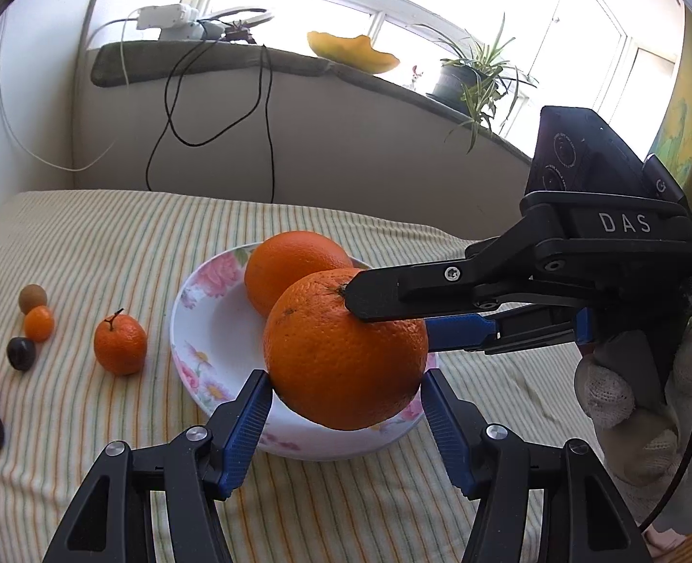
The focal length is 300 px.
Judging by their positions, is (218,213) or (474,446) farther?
(218,213)

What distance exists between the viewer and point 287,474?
0.440 ft

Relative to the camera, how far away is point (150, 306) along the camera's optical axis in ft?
0.611

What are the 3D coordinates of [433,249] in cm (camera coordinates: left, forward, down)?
(-11.8, 39.0, -4.5)

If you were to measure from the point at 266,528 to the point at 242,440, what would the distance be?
0.083 meters

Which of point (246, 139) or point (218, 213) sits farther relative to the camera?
point (246, 139)

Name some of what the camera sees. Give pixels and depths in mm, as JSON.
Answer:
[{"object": "floral plate", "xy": [185, 333], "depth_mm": 150}, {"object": "striped bench", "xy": [110, 227], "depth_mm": 226}, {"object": "stemmed mandarin", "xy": [120, 344], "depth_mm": 130}]

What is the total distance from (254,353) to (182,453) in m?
0.127

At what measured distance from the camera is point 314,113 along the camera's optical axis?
0.446 m

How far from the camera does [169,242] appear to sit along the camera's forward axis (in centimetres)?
24.1

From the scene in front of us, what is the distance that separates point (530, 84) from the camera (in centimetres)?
45.5

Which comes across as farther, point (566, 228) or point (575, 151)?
point (575, 151)

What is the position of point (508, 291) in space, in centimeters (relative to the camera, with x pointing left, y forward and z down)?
(-4.8, 7.8, 0.2)

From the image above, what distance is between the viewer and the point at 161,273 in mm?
212

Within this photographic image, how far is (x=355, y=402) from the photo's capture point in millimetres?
97

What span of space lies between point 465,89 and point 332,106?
0.236 m

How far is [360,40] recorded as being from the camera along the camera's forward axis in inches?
14.41

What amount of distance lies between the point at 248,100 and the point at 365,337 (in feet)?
1.504
